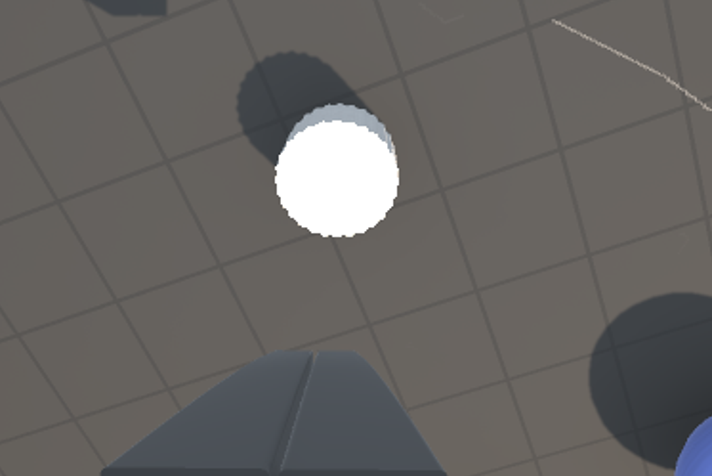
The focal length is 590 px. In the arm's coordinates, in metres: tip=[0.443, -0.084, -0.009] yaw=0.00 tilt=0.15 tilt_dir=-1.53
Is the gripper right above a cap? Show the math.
Cap: at (338, 171)
Spot straight below the gripper: (333, 230)
Gap right in the image ≈ 0.001 m
Gap up in the image ≈ 0.019 m
Image right, in the arm's axes = (cos(yaw), sin(yaw)) = (cos(0.00), sin(0.00)) = (1.000, 0.000)
Image up, in the arm's axes = (-sin(yaw), cos(yaw)) = (0.000, 1.000)
Move = gap right · image right + gap up · image up = 0.001 · (1.000, 0.000) + 0.019 · (0.000, 1.000) = (0.001, 0.019) m
New position = tip + move = (0.443, -0.084) + (0.001, 0.019) = (0.444, -0.065) m
Length of the move = √(0.001² + 0.019²) = 0.019 m
Lined up (within 0.02 m)? 0.019 < 0.02, so yes
